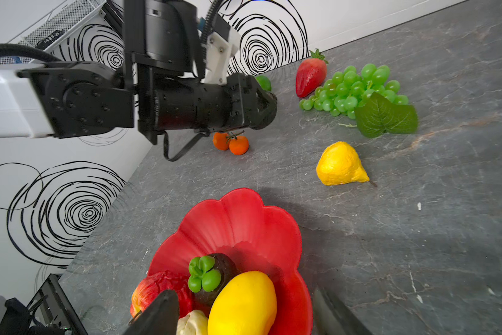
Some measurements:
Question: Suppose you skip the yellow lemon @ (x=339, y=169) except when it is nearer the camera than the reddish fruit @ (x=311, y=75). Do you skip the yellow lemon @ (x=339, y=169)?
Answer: no

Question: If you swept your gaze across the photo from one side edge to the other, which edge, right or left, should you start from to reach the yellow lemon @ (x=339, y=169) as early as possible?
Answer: right

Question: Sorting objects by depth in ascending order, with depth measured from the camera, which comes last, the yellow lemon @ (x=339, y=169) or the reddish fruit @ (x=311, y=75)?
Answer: the reddish fruit

